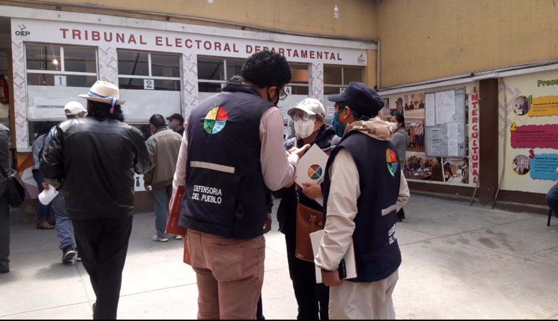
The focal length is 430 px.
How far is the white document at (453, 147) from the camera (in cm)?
877.3
